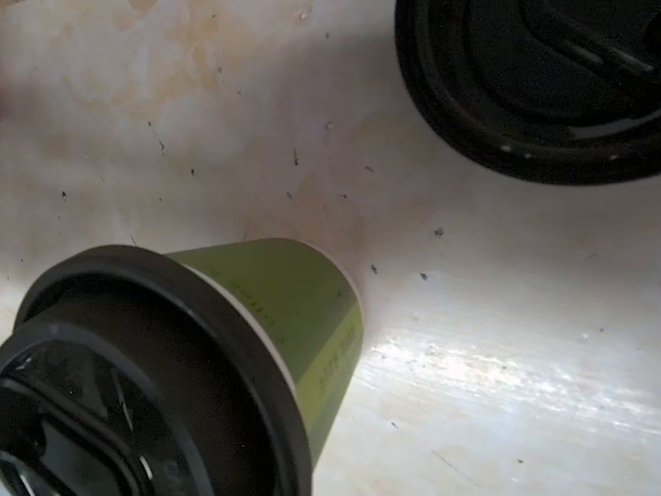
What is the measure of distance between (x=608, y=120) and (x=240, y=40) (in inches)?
5.01

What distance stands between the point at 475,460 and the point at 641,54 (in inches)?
5.21

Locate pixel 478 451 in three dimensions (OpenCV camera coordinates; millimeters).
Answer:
(53, 72, 198)

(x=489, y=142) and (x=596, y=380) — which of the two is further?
(x=596, y=380)

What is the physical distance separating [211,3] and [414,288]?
137mm

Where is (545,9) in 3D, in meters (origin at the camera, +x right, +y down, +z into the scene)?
(0.054, -0.060, 0.154)

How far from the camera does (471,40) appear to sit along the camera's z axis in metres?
0.16

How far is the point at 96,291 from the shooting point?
0.10 metres

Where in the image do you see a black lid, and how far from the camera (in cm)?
(155, 431), 8.6 cm

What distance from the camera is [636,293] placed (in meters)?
0.18

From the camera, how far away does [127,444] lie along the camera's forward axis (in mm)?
89

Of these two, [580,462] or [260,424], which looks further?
[580,462]

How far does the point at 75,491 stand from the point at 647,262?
0.574ft

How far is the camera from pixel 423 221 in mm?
190

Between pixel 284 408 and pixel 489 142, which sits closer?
pixel 284 408

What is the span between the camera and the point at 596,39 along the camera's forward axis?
0.497 feet

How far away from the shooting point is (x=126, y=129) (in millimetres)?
222

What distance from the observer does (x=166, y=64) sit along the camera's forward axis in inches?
8.28
